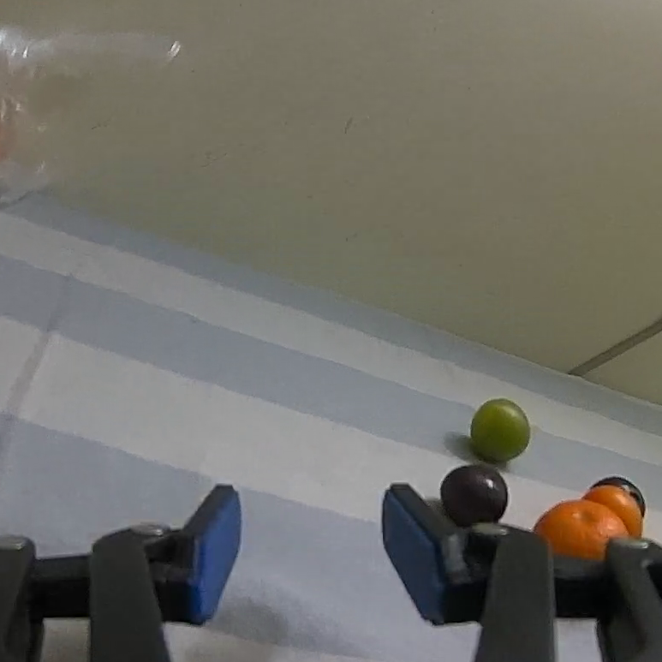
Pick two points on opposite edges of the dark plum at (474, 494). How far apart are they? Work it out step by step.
Real span: about 2.7 cm
Opposite edges: (440, 500), (508, 489)
Apparent span = sqrt((508 - 440)^2 + (500 - 489)^2) = 69 px
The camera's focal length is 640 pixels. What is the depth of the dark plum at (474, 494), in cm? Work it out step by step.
Depth = focal length * real span / apparent span = 640 * 2.7 / 69 = 25.0 cm
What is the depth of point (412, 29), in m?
0.360
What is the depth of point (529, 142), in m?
0.402
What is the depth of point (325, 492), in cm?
22.7
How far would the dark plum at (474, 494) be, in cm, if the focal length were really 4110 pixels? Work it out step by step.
Depth = focal length * real span / apparent span = 4110 * 2.7 / 69 = 160.8 cm
